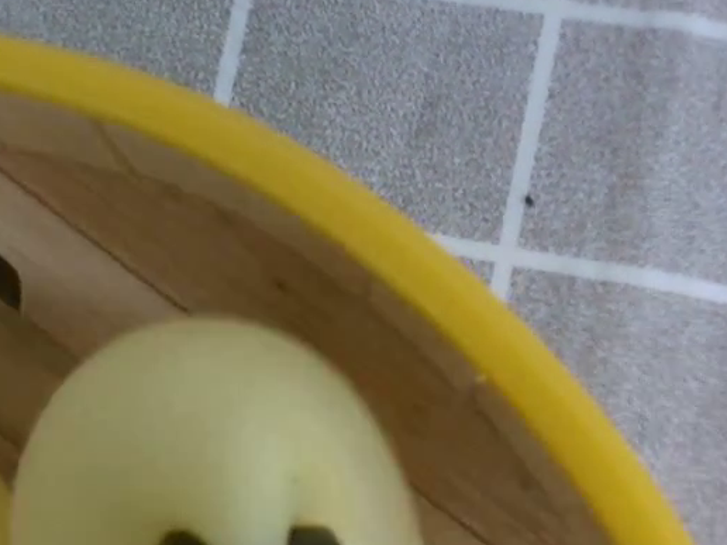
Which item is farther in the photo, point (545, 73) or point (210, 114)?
point (545, 73)

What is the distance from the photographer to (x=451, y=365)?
14.8 cm

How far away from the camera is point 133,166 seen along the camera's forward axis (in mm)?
170

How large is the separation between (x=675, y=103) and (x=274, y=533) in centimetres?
12.9

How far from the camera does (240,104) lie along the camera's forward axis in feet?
0.681

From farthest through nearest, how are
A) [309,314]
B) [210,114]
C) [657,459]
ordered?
[657,459], [309,314], [210,114]

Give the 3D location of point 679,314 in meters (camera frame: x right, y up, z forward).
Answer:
(0.049, -0.007, 0.208)

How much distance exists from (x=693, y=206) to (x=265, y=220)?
0.250ft

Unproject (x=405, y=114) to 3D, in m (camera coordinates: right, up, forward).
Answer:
(0.007, 0.026, 0.211)

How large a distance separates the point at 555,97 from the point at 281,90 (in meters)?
0.045

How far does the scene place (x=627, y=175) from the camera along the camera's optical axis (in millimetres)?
212

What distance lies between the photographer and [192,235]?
0.174m

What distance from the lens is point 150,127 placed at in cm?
13.6

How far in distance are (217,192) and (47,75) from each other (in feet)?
0.122

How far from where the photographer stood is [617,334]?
0.207 meters

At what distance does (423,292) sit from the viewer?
136 mm

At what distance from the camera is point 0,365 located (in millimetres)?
172

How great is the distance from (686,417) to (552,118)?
0.169 feet

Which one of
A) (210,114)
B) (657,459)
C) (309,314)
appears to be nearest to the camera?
(210,114)

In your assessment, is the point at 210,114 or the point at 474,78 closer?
the point at 210,114

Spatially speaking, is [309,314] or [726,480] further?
[726,480]

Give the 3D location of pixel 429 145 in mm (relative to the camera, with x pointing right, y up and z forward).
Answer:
(10, 21, 210)
